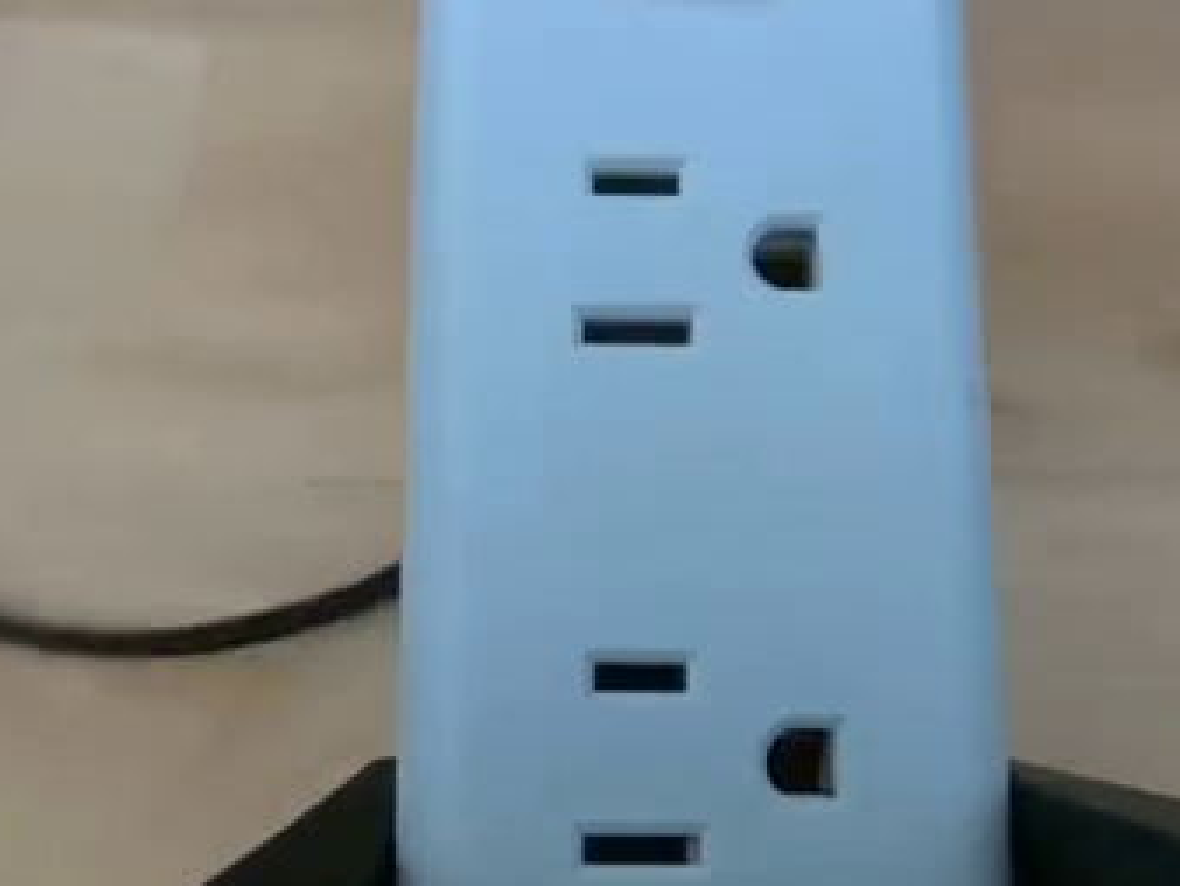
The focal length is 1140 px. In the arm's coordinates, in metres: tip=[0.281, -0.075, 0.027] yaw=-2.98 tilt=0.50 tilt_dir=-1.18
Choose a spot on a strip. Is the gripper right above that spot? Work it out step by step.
Strip: at (702, 572)
Spot straight below the gripper: (656, 802)
Offset right in the picture ≈ 0.004 m
Offset up in the picture ≈ 0.018 m
Picture right, in the arm's axes = (cos(yaw), sin(yaw)) = (cos(-2.98), sin(-2.98)) = (-0.987, -0.161)
Picture up, in the arm's axes = (-sin(yaw), cos(yaw)) = (0.161, -0.987)
Move = offset right × picture right + offset up × picture up = 0.004 × (-0.987, -0.161) + 0.018 × (0.161, -0.987) = (-0.001, -0.018) m
Target = tip + move = (0.281, -0.075) + (-0.001, -0.018) = (0.280, -0.093) m
Length of the move = √((-0.001)² + (-0.018)²) = 0.018 m
Lined up (within 0.02 m)? 0.018 < 0.02, so yes
